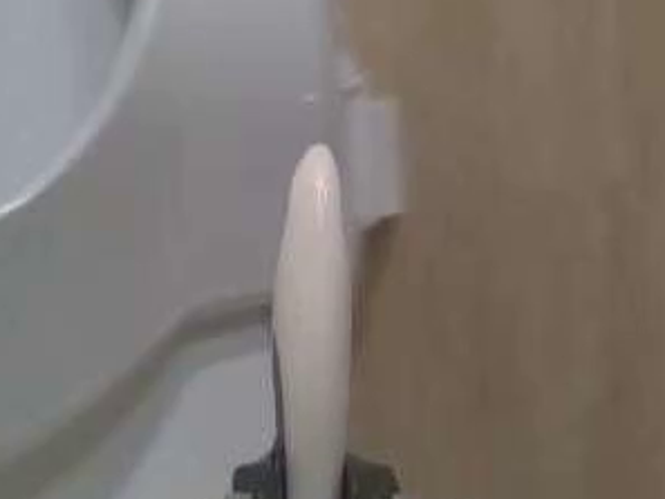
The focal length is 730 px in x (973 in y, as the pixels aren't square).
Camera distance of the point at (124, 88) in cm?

26.9 cm.

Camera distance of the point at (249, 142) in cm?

31.2 cm.

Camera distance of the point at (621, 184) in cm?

54.5 cm.

